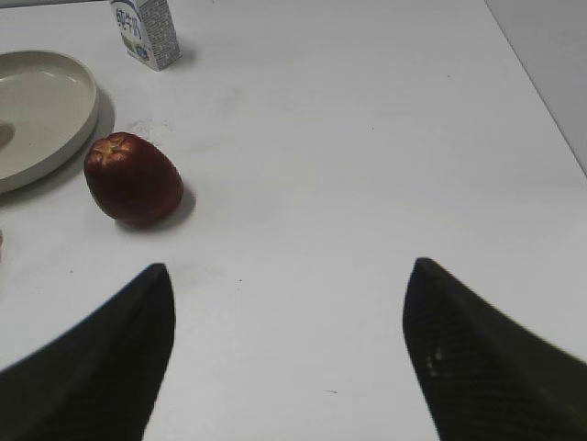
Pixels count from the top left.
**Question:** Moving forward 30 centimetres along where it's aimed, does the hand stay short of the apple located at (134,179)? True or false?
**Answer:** false

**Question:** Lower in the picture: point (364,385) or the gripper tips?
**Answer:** point (364,385)

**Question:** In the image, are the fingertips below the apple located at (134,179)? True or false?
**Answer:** true

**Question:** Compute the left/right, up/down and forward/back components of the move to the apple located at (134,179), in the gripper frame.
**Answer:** left by 0.122 metres, down by 0.060 metres, forward by 0.243 metres

